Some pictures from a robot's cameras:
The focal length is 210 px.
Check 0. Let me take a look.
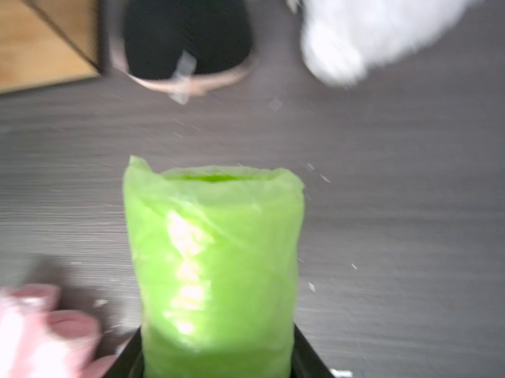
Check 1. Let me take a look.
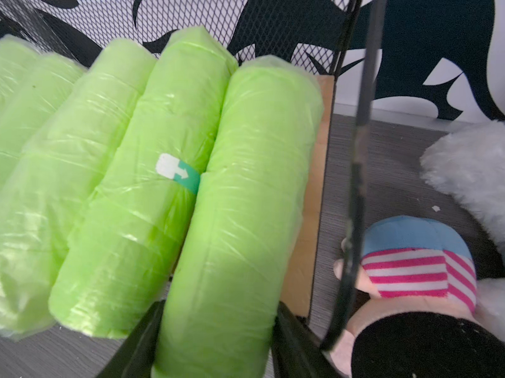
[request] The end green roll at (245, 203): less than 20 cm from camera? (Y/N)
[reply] Y.
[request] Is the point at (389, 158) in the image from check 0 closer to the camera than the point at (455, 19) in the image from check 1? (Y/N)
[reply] Y.
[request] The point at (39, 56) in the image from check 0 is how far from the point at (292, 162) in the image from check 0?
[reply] ~31.8 cm.
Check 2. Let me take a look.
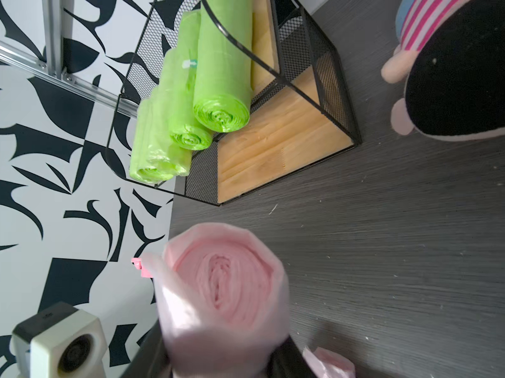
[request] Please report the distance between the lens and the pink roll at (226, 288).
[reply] ~7.1 cm.
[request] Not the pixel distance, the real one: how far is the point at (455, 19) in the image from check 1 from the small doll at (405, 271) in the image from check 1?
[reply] ~25.3 cm.
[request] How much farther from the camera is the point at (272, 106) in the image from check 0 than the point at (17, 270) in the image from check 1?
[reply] 14.6 cm.
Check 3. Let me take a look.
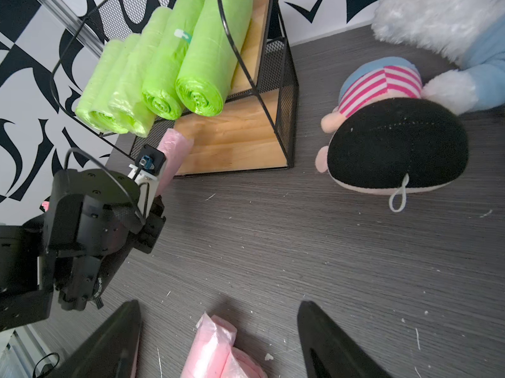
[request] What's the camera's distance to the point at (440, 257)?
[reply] ~24.5 cm.
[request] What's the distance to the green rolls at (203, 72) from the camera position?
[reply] ~18.6 cm.
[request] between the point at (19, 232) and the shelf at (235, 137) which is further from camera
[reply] The shelf at (235, 137).
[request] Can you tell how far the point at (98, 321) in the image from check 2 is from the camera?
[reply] ~13.2 cm.
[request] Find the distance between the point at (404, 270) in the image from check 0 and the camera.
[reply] ~20.7 cm.
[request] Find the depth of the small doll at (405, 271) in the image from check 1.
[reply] ~20.5 cm.
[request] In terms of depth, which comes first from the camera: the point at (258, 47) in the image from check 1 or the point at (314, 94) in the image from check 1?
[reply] The point at (314, 94) in the image from check 1.
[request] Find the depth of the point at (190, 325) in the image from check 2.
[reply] ~5.9 cm.
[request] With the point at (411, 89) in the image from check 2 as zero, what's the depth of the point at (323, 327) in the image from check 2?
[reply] ~7.6 cm.
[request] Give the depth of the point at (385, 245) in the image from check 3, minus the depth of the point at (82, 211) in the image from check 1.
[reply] 17.5 cm.
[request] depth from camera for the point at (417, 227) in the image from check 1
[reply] ~21.9 cm.
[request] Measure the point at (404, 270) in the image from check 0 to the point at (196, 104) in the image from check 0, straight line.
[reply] ~24.9 cm.
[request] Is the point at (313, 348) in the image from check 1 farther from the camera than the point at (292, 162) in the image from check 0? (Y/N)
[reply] N.
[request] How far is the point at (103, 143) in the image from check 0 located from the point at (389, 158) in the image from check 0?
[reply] ~29.9 cm.
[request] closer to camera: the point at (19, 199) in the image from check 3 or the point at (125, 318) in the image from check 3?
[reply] The point at (125, 318) in the image from check 3.
